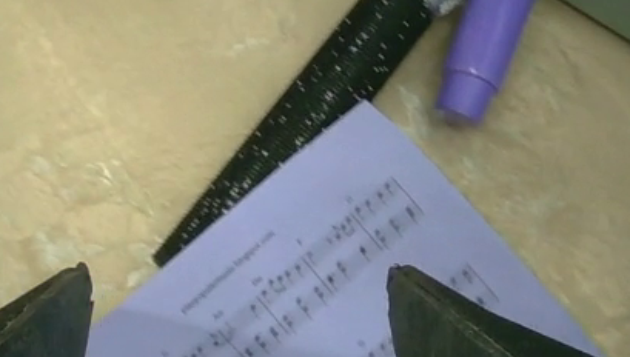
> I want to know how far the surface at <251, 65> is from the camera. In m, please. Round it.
0.36
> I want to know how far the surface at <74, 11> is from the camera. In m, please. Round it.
0.36
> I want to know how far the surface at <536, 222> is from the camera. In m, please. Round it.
0.36
